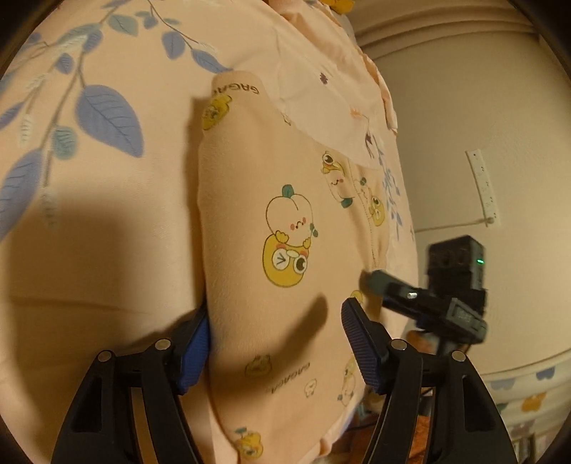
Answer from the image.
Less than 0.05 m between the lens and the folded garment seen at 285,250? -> Nope
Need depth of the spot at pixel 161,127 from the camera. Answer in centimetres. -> 9.4
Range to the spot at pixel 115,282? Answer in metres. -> 0.069
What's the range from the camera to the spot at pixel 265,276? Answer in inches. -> 3.9
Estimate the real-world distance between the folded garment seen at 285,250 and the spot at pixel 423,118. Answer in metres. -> 1.366
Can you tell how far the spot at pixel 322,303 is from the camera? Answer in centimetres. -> 13.2
